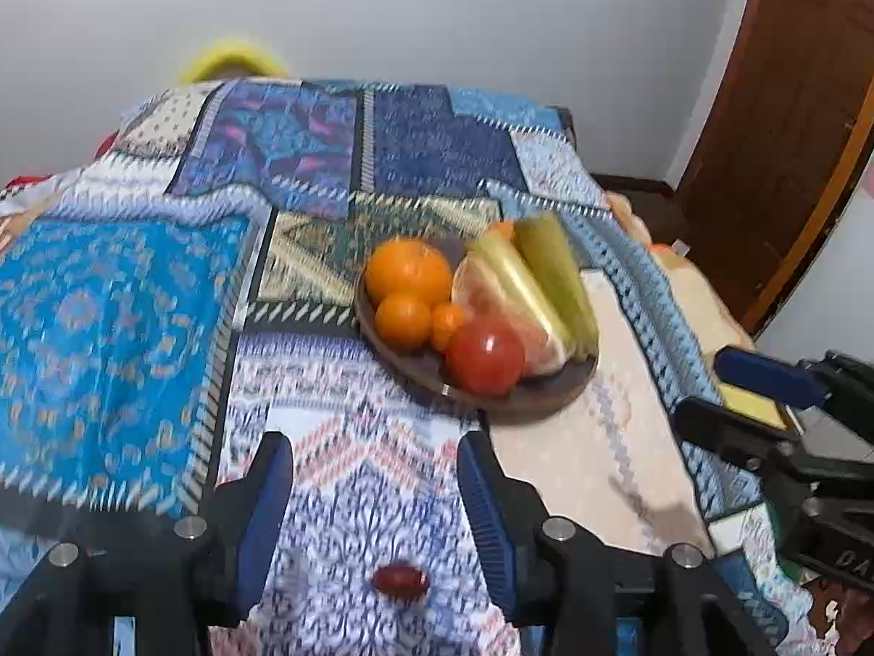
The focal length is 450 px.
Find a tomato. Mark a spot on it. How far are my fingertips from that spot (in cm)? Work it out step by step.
Where the fingertips would meet: at (376, 446), depth: about 13.1 cm
Tomato: at (486, 351), depth: about 25.5 cm
Forward = object depth - fingertip depth = 25.5 - 13.1 = 12.4 cm
Right of the fingertips: about 6.4 cm
Down from the fingertips: about -2.2 cm
Total distance = sqrt(forward^2 + right^2 + down^2) = sqrt(12.4^2 + 6.4^2 + (-2.2)^2) = 14.1 cm
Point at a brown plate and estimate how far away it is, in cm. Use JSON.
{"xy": [539, 393], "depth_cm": 28.5}
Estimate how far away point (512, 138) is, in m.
0.565
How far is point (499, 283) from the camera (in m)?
0.309
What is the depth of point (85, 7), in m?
0.788
